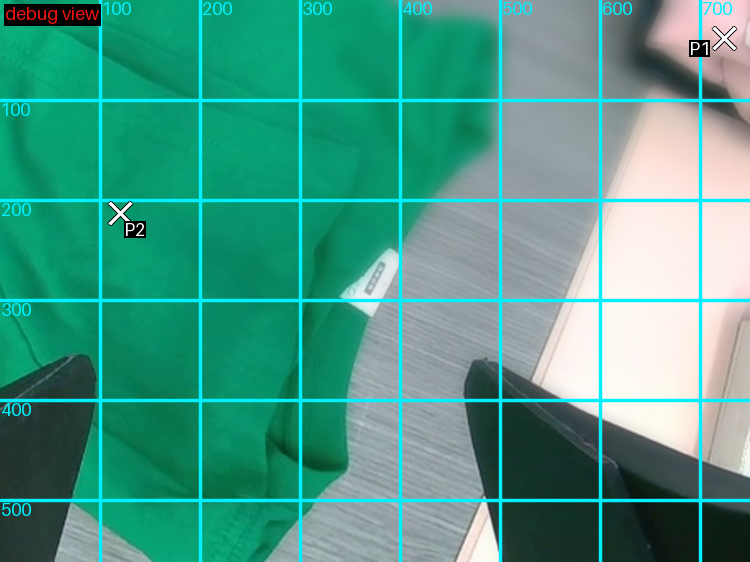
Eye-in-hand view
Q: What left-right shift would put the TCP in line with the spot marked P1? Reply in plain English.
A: It comes to 17.6 centimetres to the right.
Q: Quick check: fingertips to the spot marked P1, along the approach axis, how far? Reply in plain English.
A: Still 16.1 centimetres.
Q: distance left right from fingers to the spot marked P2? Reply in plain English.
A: Looks like 6.7 centimetres to the left.
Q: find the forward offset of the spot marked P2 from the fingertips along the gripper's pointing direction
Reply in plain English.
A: Close to 11.6 centimetres.
